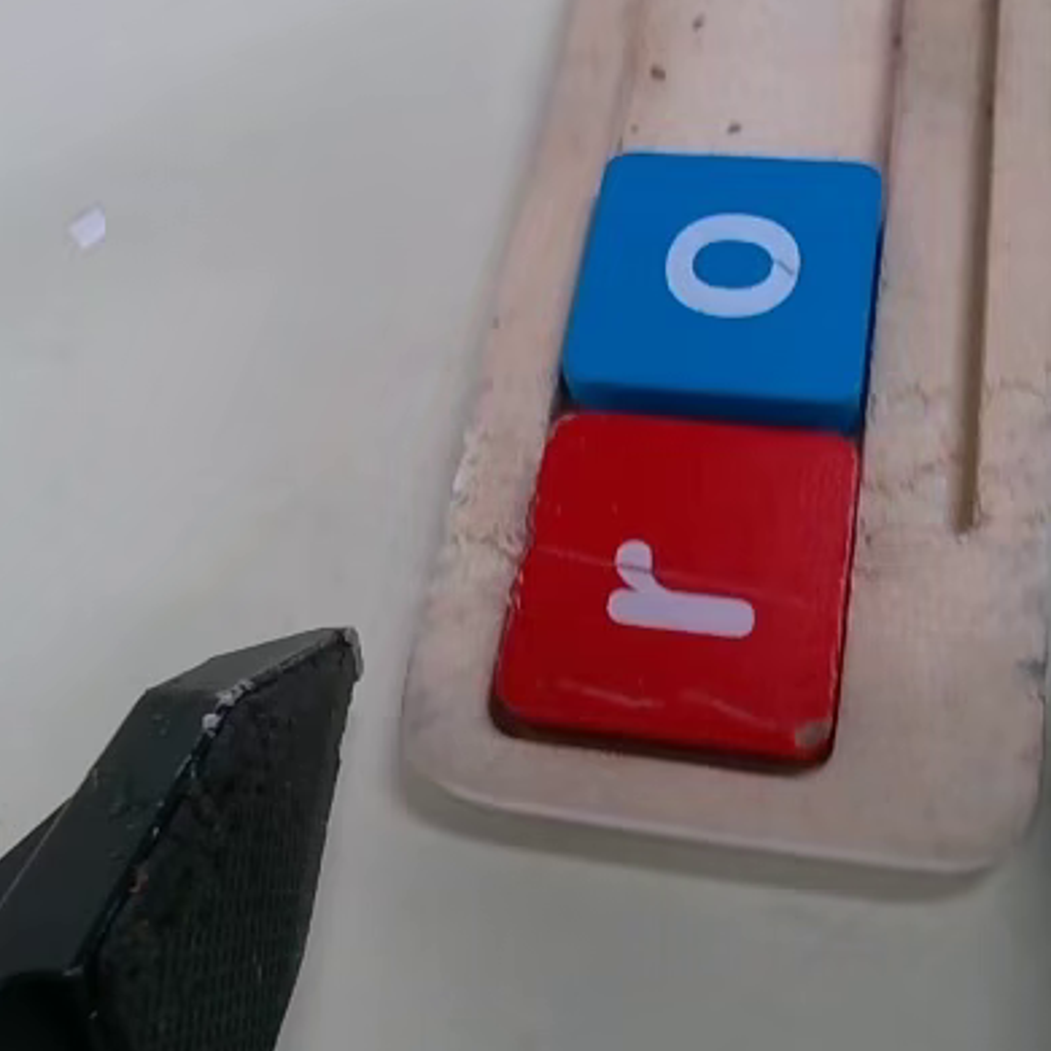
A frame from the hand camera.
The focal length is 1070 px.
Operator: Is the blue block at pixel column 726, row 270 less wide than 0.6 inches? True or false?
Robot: False
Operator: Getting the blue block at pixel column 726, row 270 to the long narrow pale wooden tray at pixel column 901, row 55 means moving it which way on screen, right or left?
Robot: right
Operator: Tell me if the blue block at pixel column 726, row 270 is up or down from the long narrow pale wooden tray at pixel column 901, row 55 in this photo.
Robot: down
